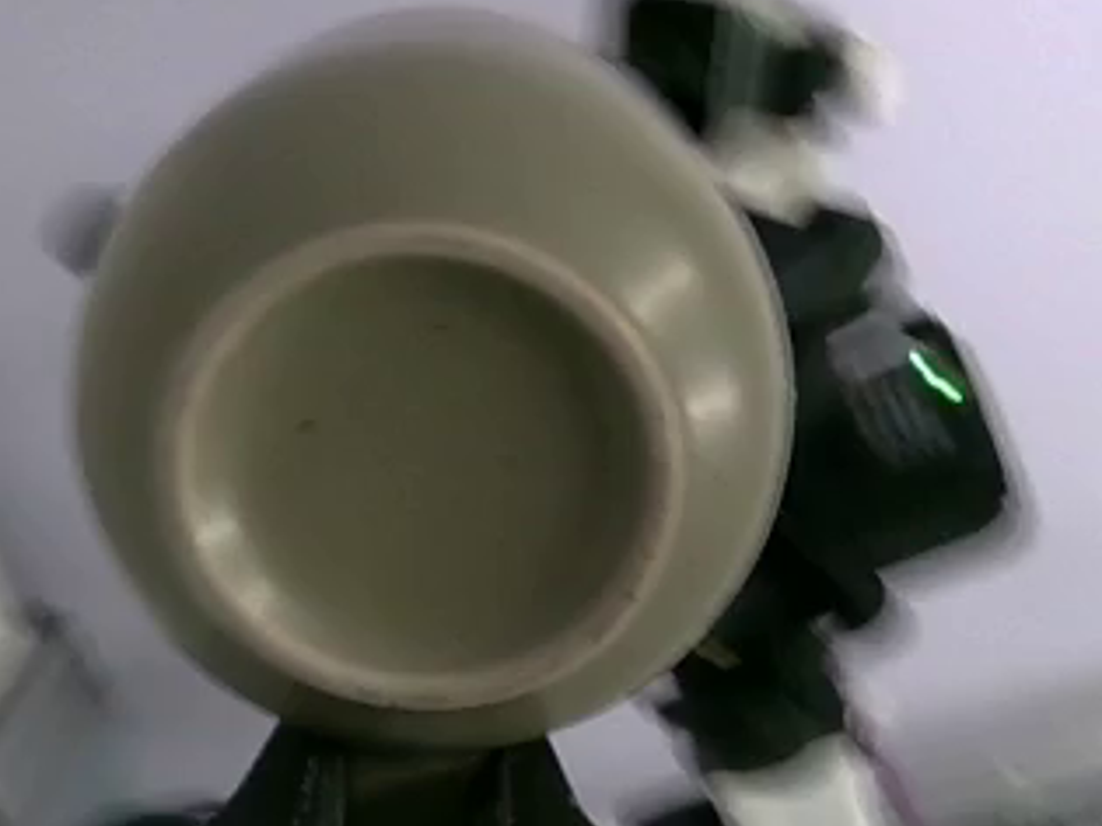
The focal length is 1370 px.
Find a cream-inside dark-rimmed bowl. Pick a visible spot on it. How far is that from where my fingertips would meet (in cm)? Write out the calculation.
Where the fingertips would meet: pixel (430, 718), depth ≈ 14.9 cm
Cream-inside dark-rimmed bowl: pixel (439, 372), depth ≈ 10.1 cm
Ahead = object depth - fingertip depth = 10.1 - 14.9 = -4.8 cm
Right of the fingertips ≈ 0.3 cm
Down from the fingertips ≈ -3.1 cm
Distance = √(ahead² + right² + down²) = √((-4.8)² + 0.3² + (-3.1)²) = 5.7 cm
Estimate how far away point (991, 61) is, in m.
0.72
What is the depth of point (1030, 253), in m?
0.77
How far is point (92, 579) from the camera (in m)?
0.83
